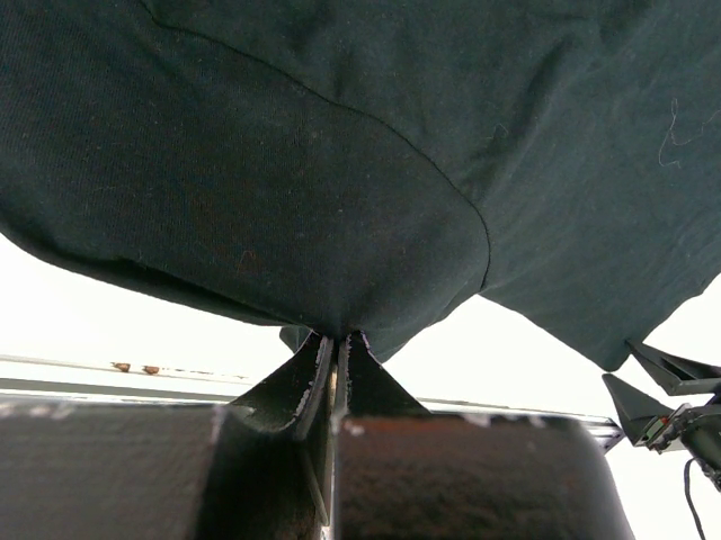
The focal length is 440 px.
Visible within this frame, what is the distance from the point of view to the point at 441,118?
7.49 inches

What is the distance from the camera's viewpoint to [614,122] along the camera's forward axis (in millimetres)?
245

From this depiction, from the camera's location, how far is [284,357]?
0.906ft

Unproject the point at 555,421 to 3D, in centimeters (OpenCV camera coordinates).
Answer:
(1.5, 1.1, 3.3)

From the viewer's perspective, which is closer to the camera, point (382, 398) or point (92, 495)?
point (92, 495)

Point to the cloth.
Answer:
(338, 169)

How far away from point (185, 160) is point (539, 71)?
0.158 m

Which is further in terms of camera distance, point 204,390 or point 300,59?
point 204,390

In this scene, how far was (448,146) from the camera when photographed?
19.8 cm

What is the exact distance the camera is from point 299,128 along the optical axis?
0.164 metres

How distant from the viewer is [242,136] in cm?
15.8

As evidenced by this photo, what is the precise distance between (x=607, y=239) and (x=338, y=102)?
0.238m

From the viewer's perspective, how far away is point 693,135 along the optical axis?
0.282 m

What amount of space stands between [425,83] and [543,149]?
0.264 ft

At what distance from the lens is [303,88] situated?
161mm

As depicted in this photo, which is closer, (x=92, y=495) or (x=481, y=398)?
(x=92, y=495)

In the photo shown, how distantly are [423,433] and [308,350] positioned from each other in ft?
0.264

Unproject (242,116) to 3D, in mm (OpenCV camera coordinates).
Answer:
(-41, -56, 155)
